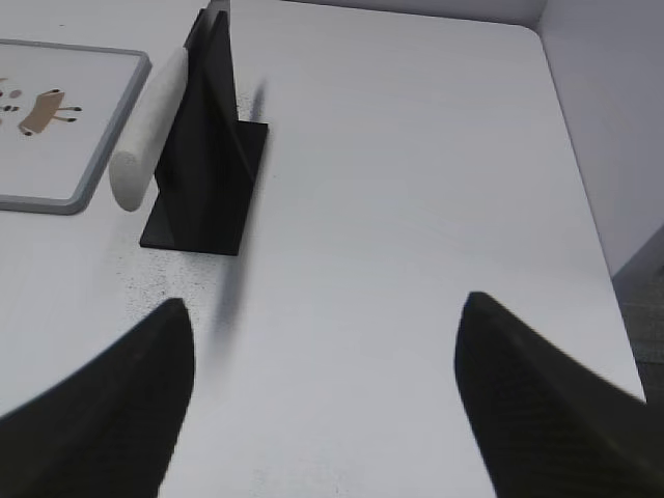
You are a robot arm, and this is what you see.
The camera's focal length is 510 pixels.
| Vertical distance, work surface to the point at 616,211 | 1.2 inches |
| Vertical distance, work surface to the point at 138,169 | 5.8 inches |
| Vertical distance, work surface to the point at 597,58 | 2.9 inches |
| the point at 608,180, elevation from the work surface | 1.3 inches |
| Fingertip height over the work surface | 9.2 inches |
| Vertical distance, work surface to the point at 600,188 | 0.8 inches |
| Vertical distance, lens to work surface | 13.7 inches |
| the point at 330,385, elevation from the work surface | 0.0 inches |
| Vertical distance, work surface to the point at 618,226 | 1.0 inches |
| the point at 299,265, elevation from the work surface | 0.0 inches |
